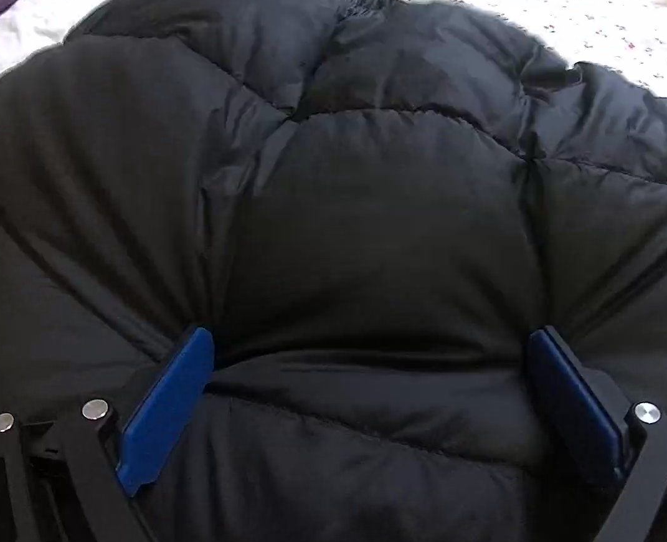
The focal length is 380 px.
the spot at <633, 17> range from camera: 31 centimeters.
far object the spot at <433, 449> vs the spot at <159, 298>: The spot at <159, 298>.
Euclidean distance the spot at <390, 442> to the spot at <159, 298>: 8 centimeters.
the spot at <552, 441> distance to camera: 8 centimeters.
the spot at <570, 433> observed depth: 7 centimeters.
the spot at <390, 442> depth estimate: 9 centimeters.
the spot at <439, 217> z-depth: 10 centimeters.
